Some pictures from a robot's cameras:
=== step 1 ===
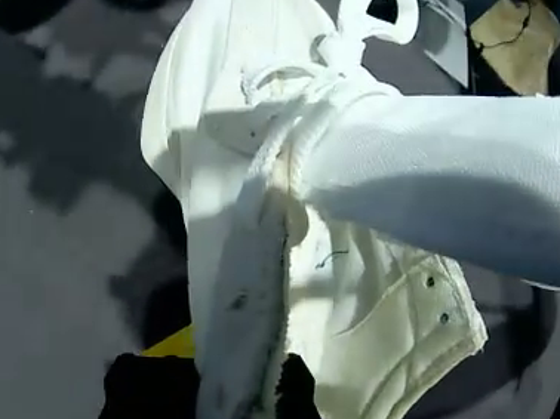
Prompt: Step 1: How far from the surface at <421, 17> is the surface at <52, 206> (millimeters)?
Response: 892

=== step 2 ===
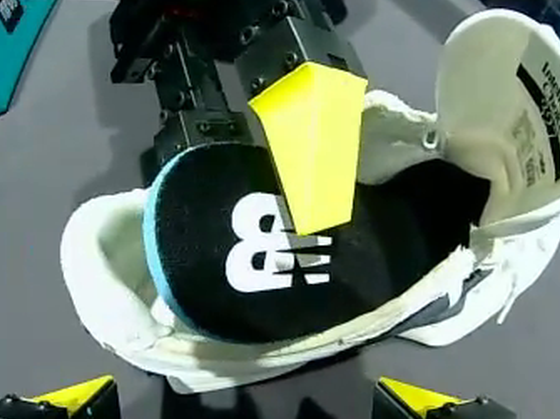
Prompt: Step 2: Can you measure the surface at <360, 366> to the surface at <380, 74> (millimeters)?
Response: 240

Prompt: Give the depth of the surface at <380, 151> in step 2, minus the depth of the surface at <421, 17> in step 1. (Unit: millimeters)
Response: -526

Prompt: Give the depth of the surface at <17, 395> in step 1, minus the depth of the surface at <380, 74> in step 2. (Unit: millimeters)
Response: -132

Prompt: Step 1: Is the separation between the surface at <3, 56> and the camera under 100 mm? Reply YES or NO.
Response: NO

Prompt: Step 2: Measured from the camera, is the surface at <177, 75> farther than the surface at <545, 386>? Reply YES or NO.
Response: NO

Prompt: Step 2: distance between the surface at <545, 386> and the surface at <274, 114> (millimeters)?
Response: 255

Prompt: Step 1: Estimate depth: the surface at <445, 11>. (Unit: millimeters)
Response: 712

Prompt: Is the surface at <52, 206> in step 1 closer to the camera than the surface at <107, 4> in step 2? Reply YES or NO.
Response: YES

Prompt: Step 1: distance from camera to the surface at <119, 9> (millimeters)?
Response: 234

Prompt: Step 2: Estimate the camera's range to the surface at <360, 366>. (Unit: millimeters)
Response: 183

